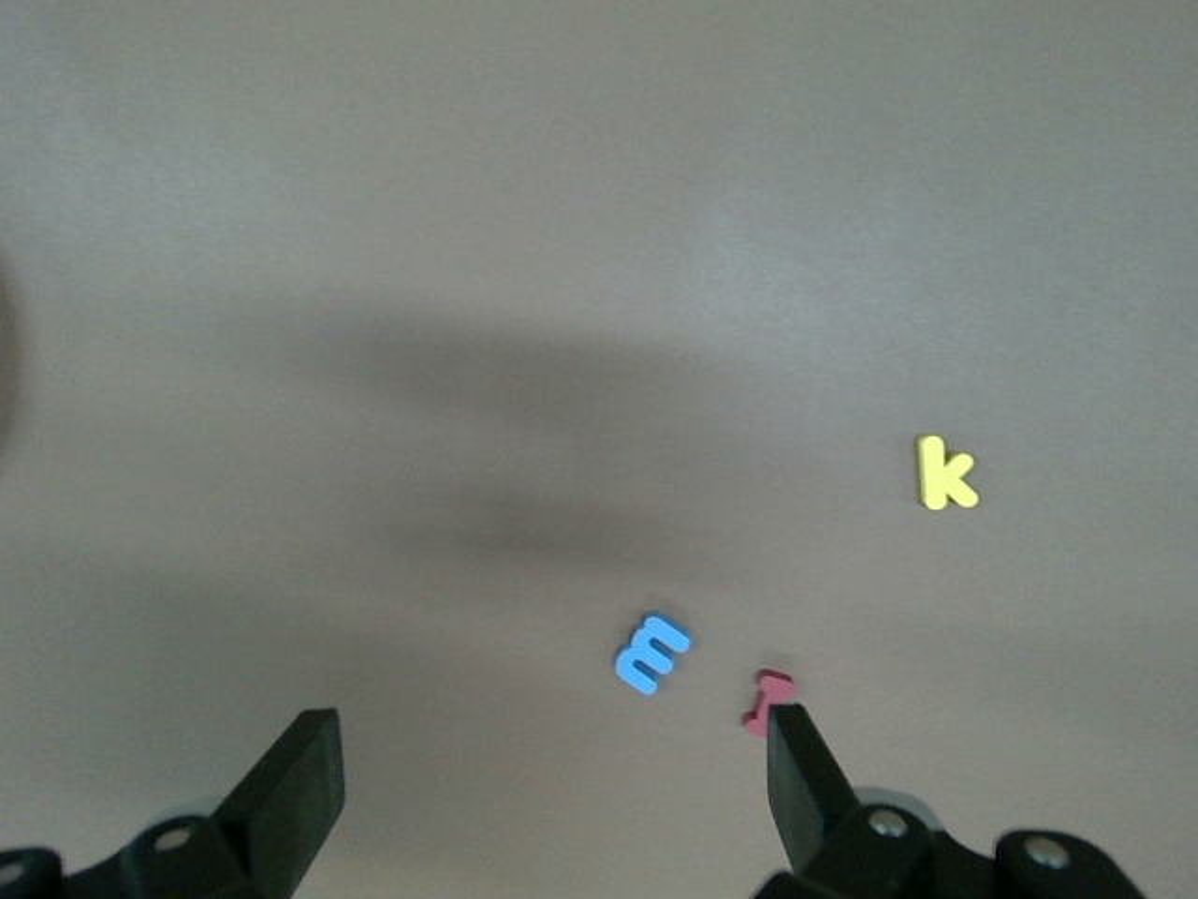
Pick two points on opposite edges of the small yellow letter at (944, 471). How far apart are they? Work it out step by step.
Actual size ≈ 2.2 cm
Edges: (919, 474), (969, 469)
Size in the image = √((969 − 919)² + (474 − 469)²) = 50 px
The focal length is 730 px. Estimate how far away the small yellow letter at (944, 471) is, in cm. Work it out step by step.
Depth = focal length × actual size / size in the image = 730 × 2.2 / 50 = 32.1 cm
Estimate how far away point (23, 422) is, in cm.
36.7
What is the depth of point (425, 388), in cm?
34.2
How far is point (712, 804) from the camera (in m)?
0.36
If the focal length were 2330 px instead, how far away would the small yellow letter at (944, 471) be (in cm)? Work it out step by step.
Depth = focal length × actual size / size in the image = 2330 × 2.2 / 50 = 102.5 cm
